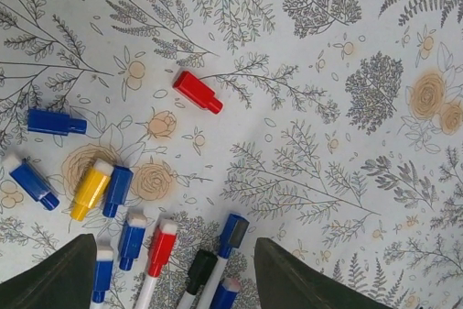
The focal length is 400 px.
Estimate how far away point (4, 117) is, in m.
0.23
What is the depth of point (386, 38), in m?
0.30
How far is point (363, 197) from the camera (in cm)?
34.4
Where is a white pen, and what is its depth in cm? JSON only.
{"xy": [233, 232], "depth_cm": 29.3}
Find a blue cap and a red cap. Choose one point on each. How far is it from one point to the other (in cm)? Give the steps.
Blue cap: pixel (120, 181), depth ≈ 25.0 cm
Red cap: pixel (163, 240), depth ≈ 27.4 cm
Offset in the image plane ≈ 4.8 cm
Depth offset = 27.4 - 25.0 = 2.4 cm
Total distance = √(offset in the image plane² + depth offset²) = √(4.8² + 2.4²) = 5.4 cm
